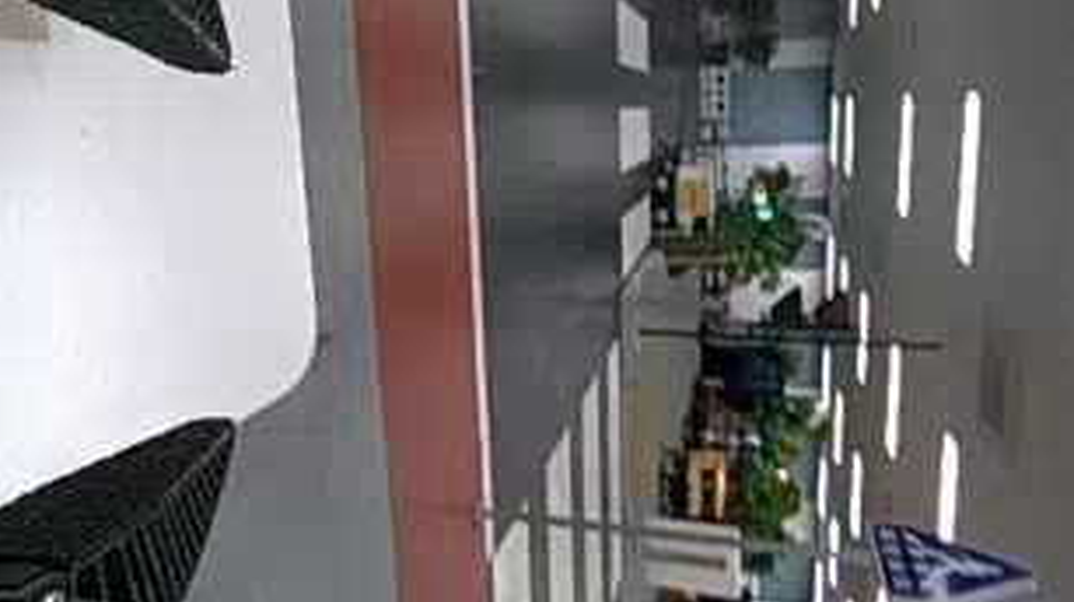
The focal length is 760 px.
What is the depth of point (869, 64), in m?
10.398
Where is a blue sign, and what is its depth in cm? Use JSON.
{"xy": [942, 579], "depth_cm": 252.1}
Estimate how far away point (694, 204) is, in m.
8.568
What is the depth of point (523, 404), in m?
3.805
